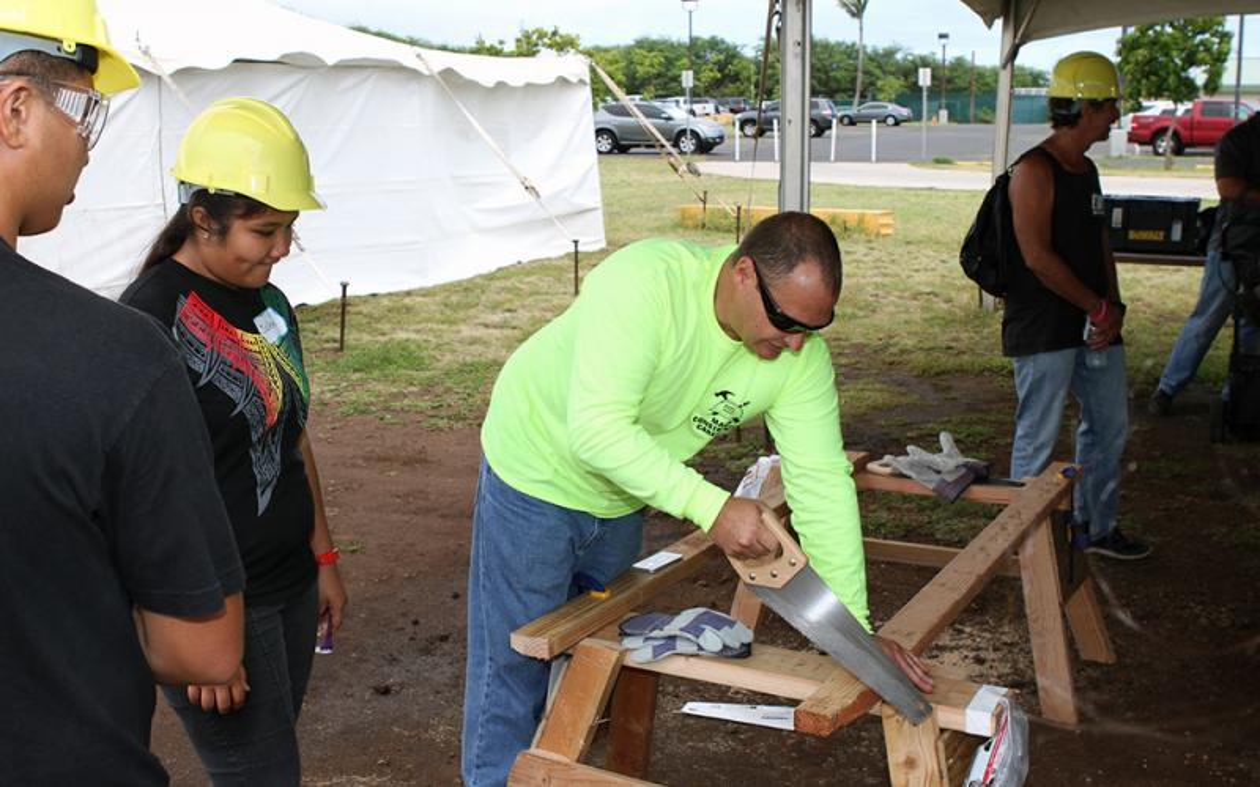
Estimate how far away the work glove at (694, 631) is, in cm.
260.5
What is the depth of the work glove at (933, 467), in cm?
416.0
